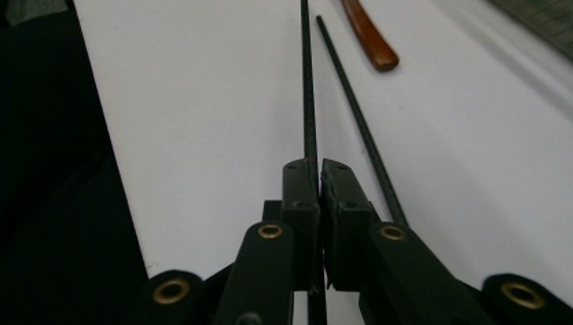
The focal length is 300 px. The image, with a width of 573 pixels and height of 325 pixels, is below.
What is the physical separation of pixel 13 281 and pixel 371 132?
278mm

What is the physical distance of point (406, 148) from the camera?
0.157m

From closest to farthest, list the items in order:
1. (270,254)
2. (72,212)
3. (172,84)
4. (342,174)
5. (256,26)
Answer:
(270,254) < (342,174) < (172,84) < (256,26) < (72,212)

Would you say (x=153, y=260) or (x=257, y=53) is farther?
(x=257, y=53)

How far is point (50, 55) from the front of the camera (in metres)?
0.310

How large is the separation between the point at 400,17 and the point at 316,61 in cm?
7.0

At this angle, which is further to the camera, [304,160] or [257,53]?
[257,53]

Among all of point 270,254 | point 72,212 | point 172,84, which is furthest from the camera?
point 72,212

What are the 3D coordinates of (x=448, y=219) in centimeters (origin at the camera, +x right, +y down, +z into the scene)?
(7.5, 2.6, 13.8)

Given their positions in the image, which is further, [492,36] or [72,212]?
[72,212]

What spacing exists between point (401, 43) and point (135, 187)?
18.1cm

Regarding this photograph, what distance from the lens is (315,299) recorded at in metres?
0.079

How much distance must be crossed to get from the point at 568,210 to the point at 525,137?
0.130 ft

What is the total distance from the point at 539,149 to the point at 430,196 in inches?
2.52

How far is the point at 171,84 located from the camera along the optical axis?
7.34 inches

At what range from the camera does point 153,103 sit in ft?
0.590

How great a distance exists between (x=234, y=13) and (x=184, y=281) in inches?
8.06

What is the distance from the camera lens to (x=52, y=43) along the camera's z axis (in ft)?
1.042

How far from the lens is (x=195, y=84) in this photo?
0.606ft

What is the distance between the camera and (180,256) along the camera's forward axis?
0.451 ft

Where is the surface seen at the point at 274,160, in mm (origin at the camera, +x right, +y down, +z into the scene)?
(-7, -1, 158)

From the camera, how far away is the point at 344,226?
0.074 metres

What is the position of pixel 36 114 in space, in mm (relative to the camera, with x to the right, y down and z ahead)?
(-237, -45, 279)
